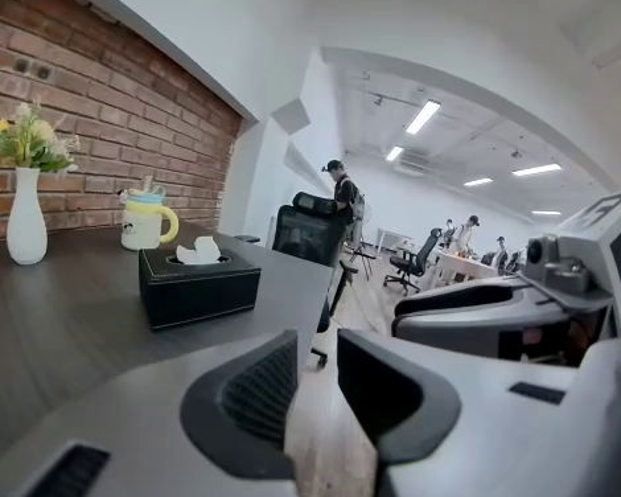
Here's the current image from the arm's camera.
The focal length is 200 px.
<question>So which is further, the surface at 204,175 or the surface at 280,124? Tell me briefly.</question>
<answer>The surface at 280,124.</answer>
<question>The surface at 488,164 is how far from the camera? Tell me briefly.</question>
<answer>3.50 m or so.</answer>
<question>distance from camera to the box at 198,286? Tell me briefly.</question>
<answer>Roughly 0.30 m from the viewpoint.</answer>
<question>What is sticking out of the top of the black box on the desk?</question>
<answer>a white tissue</answer>
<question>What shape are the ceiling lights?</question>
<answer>long, thin rectangles</answer>
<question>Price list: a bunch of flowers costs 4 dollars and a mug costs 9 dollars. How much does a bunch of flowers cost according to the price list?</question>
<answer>A bunch of flowers costs 4 dollars.</answer>
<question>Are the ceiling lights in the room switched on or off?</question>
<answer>switched on</answer>
